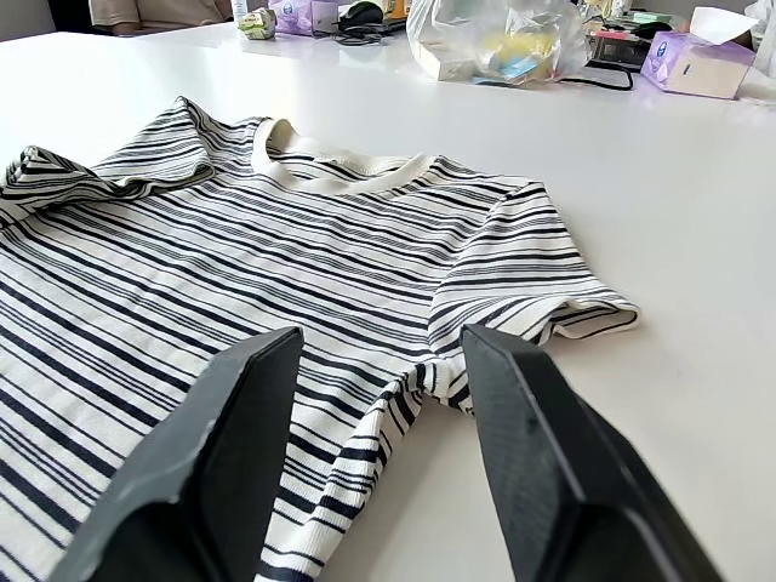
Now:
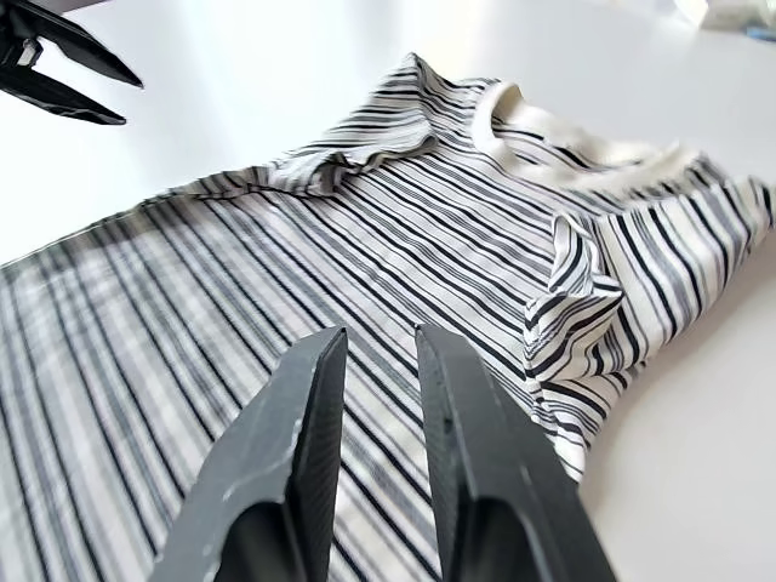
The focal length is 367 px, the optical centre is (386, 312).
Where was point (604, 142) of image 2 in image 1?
[368, 158]
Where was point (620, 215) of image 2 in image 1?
[385, 208]
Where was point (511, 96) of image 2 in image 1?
[284, 130]
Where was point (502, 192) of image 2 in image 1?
[282, 204]
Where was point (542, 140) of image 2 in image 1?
[313, 160]
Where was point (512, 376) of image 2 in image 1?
hidden
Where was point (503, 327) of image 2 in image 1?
[289, 317]
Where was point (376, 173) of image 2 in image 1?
[145, 201]
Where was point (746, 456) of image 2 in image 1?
hidden
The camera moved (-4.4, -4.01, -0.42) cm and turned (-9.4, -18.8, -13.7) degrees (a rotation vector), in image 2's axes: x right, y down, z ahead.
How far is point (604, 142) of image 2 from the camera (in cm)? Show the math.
Match in image 1: (368, 158)
Lens distortion: small
With the camera's turn undone = (368, 158) rotated by (9.4, 18.8, 13.7) degrees = (546, 85)
Disparity in x = 546 - 604 = -58 px
Pixels from centre = 546 - 386 = 160 px
Depth = (focal length * move right - pixels from centre * move ahead) / disparity = (367 * (-4.4) - 160 * (-0.42)) / (-58) = (-1614.8 - (-67.2)) / (-58) = -1547.6 / (-58) = 26.7 cm
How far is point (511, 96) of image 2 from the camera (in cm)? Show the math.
Match in image 1: (284, 130)
Lens distortion: small
With the camera's turn undone = (284, 130) rotated by (9.4, 18.8, 13.7) degrees = (459, 45)
Disparity in x = 459 - 511 = -52 px
Pixels from centre = 459 - 386 = 73 px
Depth = (focal length * move right - pixels from centre * move ahead) / disparity = (367 * (-4.4) - 73 * (-0.42)) / (-52) = (-1614.8 - (-30.66)) / (-52) = -1584.14 / (-52) = 30.5 cm
